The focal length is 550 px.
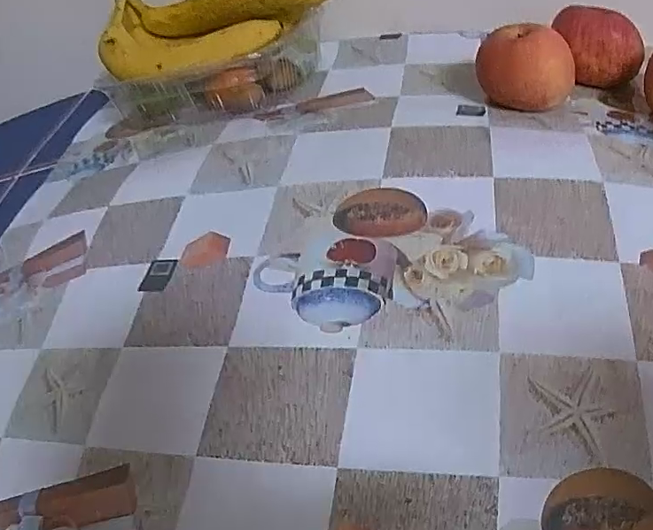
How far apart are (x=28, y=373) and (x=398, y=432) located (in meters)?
0.224

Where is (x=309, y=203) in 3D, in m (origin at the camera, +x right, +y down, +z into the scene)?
(-0.010, -0.038, 0.334)

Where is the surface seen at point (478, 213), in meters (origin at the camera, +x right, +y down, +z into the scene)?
(0.084, -0.032, 0.301)

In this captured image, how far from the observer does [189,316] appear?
11.47 inches

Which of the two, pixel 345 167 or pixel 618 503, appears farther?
pixel 345 167

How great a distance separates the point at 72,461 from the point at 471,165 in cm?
28.3

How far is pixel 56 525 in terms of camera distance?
217 millimetres

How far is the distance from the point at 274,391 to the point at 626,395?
0.161 meters

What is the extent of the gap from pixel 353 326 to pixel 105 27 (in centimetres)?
39.1

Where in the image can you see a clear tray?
[298, 53]

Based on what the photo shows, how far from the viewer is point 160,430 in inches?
9.60

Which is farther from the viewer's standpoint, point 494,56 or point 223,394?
point 494,56

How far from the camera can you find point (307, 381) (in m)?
0.247

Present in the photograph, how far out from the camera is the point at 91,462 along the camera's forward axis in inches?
9.39

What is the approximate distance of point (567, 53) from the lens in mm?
346

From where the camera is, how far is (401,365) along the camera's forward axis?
243 mm

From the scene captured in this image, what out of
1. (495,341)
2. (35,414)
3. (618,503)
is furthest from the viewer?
(35,414)

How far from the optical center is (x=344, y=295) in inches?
10.97
